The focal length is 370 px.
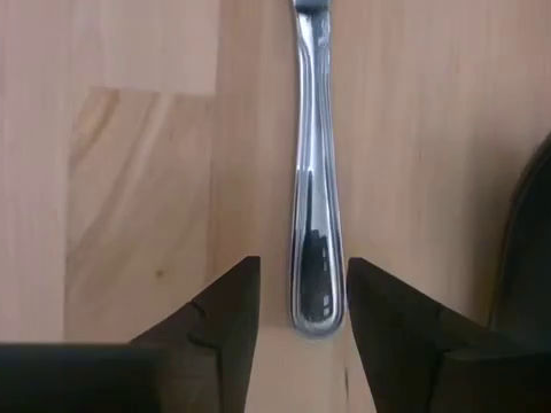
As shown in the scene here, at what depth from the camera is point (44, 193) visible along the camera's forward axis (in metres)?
0.118

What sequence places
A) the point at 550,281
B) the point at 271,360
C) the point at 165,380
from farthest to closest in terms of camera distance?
the point at 271,360 → the point at 550,281 → the point at 165,380

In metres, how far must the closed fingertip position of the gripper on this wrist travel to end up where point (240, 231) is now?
0.030

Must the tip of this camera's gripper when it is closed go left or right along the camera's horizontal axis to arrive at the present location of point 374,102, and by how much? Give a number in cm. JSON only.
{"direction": "right", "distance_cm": 2.4}

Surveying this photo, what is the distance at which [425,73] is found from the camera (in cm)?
13.1

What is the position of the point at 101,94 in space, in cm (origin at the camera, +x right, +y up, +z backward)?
(-5.6, 3.6, -11.9)

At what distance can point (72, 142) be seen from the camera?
119 millimetres

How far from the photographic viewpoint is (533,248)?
0.359 feet

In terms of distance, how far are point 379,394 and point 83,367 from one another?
0.227 feet

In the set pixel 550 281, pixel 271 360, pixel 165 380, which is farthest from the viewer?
pixel 271 360

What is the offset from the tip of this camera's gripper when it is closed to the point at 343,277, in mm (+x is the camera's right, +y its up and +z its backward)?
(13, -5, -18)

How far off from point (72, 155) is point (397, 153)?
4.30 inches

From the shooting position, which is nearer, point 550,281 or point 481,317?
point 550,281

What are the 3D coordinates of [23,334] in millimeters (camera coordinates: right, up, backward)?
(-82, -41, -118)

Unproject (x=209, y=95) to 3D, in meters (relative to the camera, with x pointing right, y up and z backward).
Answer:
(-0.022, 0.037, -0.123)

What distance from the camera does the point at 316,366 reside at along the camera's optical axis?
129 millimetres

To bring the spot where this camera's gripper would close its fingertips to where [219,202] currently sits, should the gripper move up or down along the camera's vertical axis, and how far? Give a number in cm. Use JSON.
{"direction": "up", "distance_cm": 2.0}

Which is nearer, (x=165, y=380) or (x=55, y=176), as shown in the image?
(x=165, y=380)

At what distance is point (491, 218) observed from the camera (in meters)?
0.135

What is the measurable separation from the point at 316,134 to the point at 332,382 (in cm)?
8.7

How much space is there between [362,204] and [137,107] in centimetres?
8.2

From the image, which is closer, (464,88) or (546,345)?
(546,345)

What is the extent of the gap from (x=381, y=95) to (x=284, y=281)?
7.3 cm

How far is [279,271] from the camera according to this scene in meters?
0.127

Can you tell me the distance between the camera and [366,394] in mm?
132

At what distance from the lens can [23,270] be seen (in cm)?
11.8
